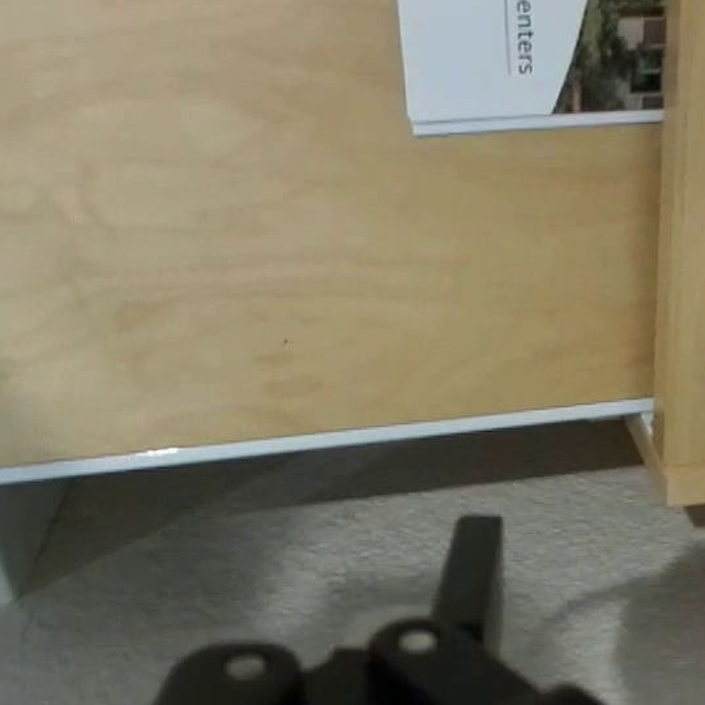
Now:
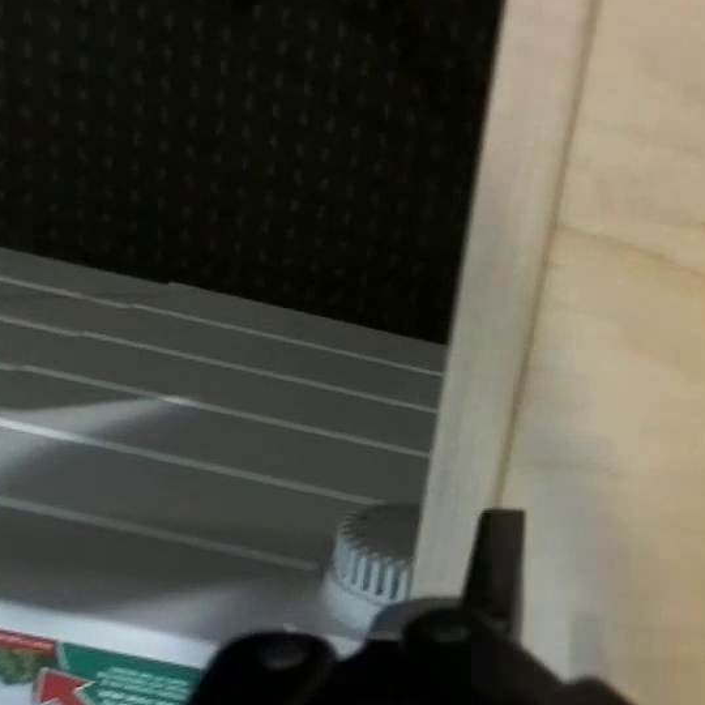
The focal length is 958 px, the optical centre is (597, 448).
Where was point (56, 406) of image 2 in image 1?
out of view
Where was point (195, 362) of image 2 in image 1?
out of view
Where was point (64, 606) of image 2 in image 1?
out of view
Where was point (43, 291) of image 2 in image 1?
out of view
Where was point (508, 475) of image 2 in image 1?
out of view
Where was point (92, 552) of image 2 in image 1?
out of view
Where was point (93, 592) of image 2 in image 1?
out of view
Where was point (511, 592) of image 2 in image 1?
on the gripper
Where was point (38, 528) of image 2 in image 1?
out of view
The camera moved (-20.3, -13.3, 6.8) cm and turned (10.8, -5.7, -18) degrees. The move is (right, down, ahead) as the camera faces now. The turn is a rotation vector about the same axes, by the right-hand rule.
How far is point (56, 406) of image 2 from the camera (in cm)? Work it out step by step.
Match in image 1: out of view, so can't triangulate
Depth ≈ 53.9 cm
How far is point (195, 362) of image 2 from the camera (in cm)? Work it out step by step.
Match in image 1: out of view, so can't triangulate
Depth ≈ 64.2 cm
